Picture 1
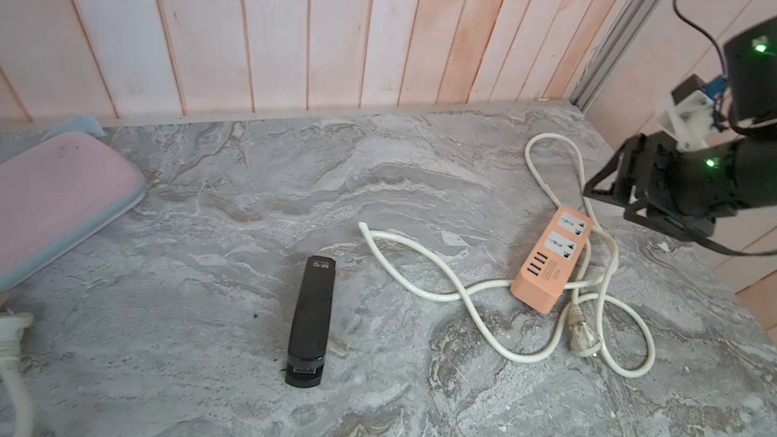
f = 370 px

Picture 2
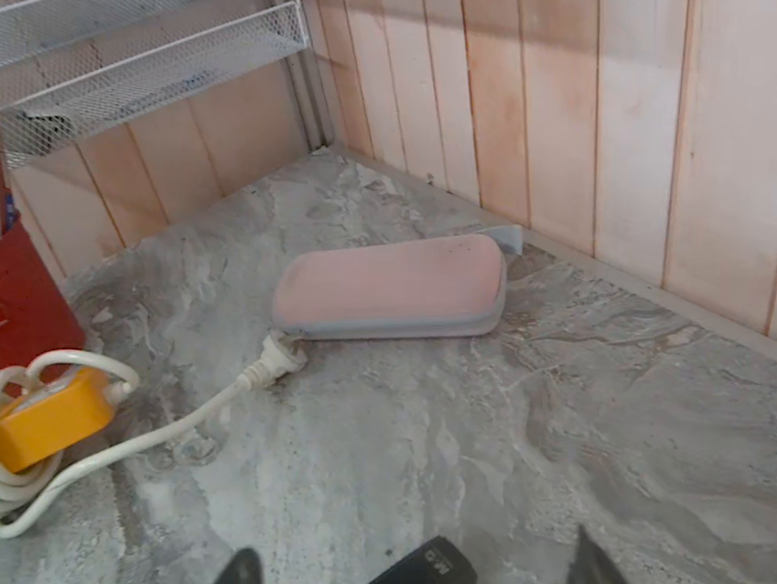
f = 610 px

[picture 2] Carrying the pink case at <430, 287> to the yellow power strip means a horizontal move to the left in the frame.
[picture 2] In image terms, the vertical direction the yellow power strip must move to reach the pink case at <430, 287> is up.
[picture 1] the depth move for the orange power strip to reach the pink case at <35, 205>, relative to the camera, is closer
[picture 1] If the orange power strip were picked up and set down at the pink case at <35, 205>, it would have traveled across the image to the left.
